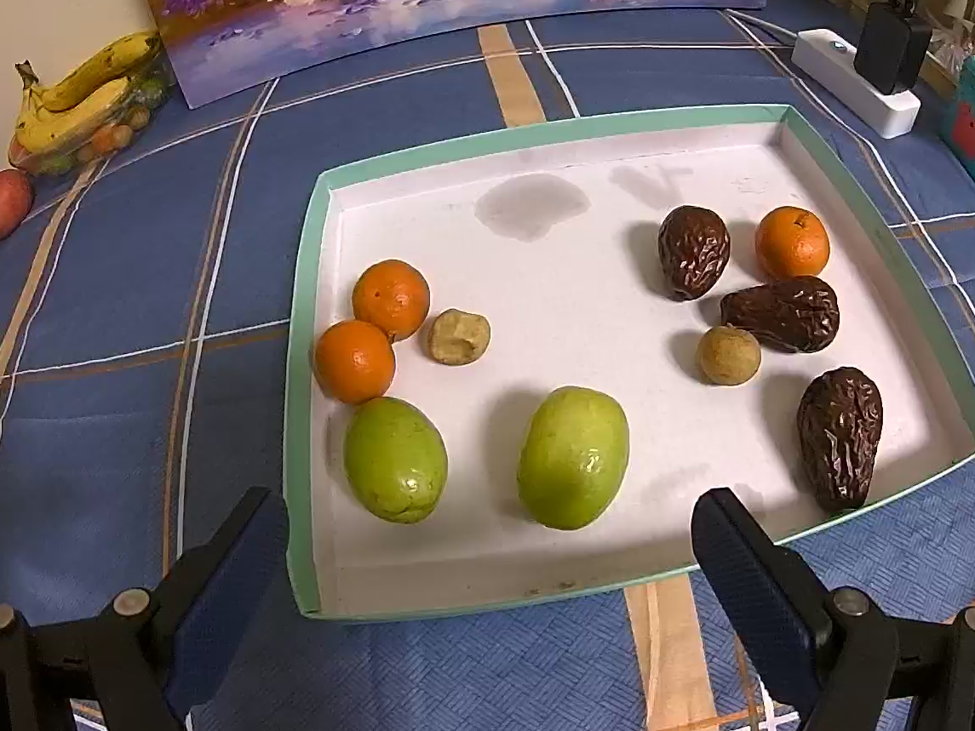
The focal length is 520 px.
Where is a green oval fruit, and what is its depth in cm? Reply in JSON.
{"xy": [392, 453], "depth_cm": 18.1}
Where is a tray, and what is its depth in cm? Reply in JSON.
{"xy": [533, 225], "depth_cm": 27.0}
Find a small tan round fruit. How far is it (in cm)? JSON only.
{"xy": [727, 352], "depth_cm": 19.4}
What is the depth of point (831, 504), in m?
0.164
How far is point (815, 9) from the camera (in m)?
0.407
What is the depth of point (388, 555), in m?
0.193
